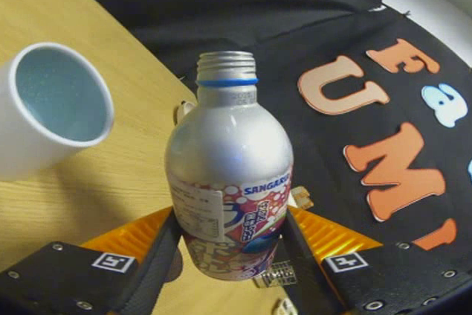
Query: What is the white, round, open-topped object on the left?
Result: It looks like a white cup or mug.
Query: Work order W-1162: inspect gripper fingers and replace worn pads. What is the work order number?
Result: W-1162
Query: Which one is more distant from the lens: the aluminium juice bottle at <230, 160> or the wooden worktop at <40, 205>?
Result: the wooden worktop
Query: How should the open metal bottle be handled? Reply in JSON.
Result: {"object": "metal bottle", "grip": "around the body", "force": "gentle, to avoid denting", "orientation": "keep upright, as it has no cap"}
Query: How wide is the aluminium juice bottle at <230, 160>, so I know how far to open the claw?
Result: approximately 60 millimeters
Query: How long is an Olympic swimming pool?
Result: 50 metres
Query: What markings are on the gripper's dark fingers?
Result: Each finger has a small square black-and-white marker on it.
